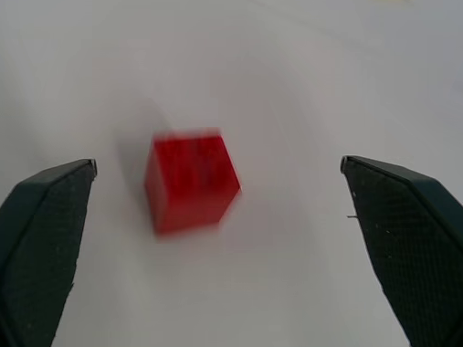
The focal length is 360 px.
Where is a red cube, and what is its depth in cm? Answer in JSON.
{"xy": [191, 180], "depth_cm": 13.4}
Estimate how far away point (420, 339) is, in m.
0.068
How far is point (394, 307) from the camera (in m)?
0.076
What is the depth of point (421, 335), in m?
0.068
